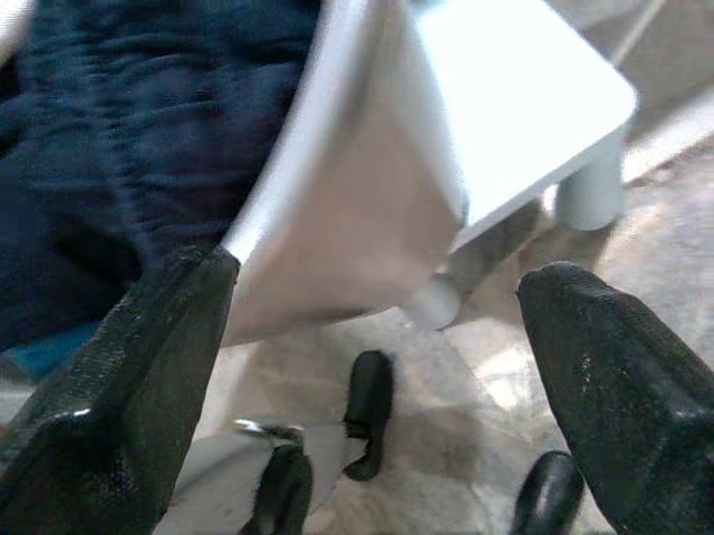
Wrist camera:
For my depth test, please say which of the point at (66, 418) and the point at (379, 385) is the farther object. Answer: The point at (379, 385).
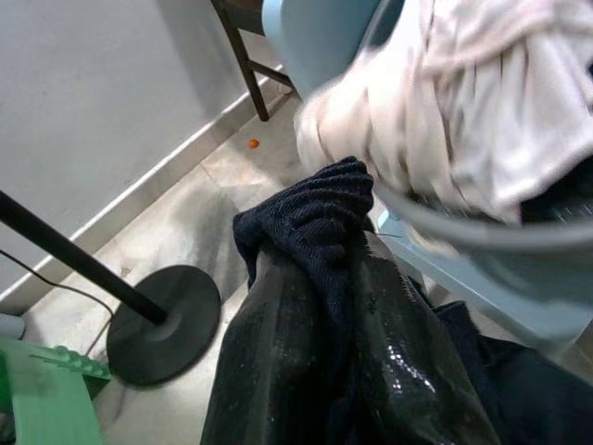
For my depth test, please say which of the point at (340, 417) and the point at (482, 208) is the farther object. Answer: The point at (482, 208).
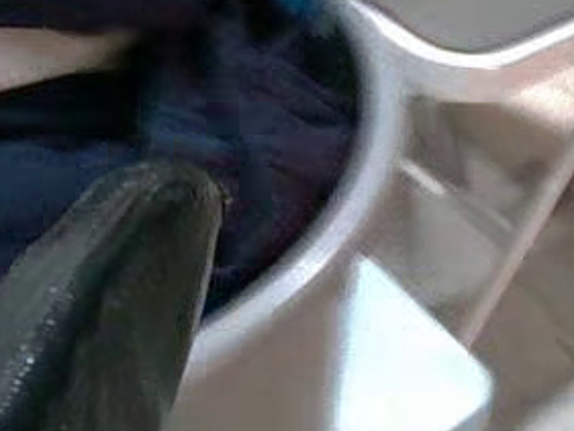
For my depth test, please say which of the point at (409, 33) and the point at (207, 64) is the farther object. Answer: The point at (409, 33).
